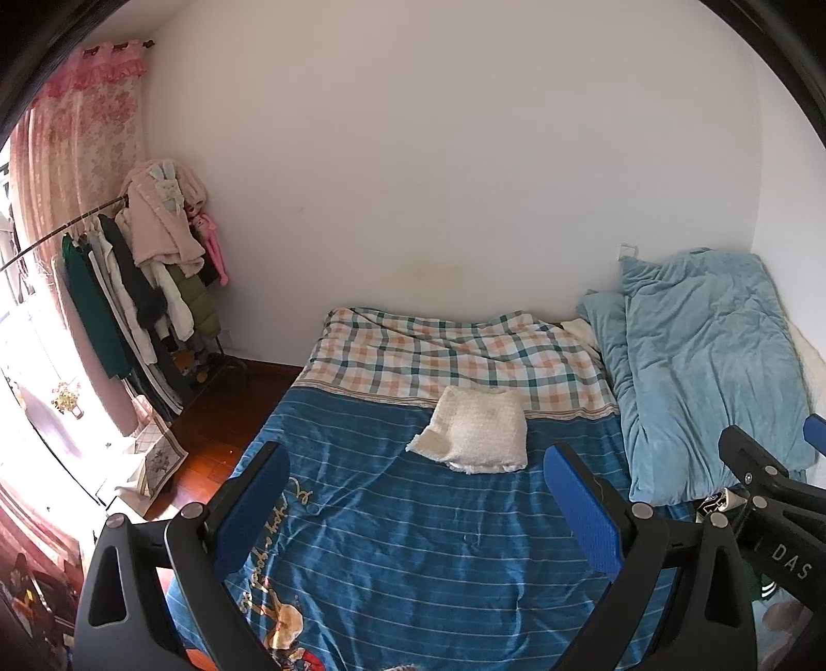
How wide is the folded white fluffy garment from the gripper's point of view (cm)? Answer in JSON.
Answer:
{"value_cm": 26.1}
For my depth test, please say which of the blue striped bedspread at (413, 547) and the folded white fluffy garment is the farther object. Answer in JSON.
Answer:
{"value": "folded white fluffy garment"}
